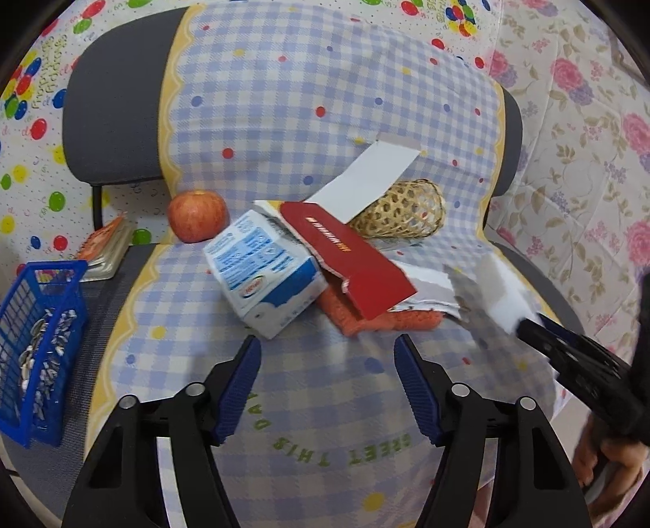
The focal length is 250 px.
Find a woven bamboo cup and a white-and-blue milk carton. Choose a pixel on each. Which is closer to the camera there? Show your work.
Woven bamboo cup: at (402, 209), depth ≈ 29.4 cm
White-and-blue milk carton: at (264, 268), depth ≈ 18.1 cm
Comparison: 18.1 < 29.4
Closer to the camera: white-and-blue milk carton
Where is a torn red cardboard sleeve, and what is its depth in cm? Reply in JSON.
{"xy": [353, 260], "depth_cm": 19.1}
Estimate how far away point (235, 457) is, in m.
0.12
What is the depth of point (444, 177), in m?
0.38
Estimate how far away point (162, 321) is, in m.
0.19
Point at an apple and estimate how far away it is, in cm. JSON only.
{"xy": [198, 215], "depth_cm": 26.5}
